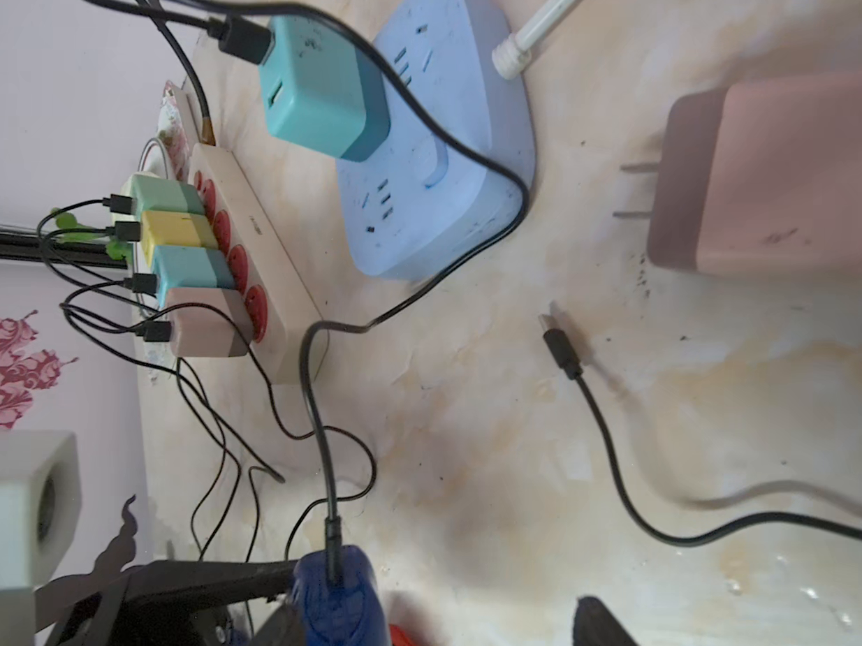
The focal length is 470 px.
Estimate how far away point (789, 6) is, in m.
0.13
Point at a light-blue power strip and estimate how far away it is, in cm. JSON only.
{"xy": [437, 149], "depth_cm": 18.0}
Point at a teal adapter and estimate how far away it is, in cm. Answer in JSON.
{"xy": [322, 96], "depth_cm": 18.3}
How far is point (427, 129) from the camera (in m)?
0.19
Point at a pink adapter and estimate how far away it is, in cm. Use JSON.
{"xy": [787, 170], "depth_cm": 10.6}
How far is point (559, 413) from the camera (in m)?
0.18
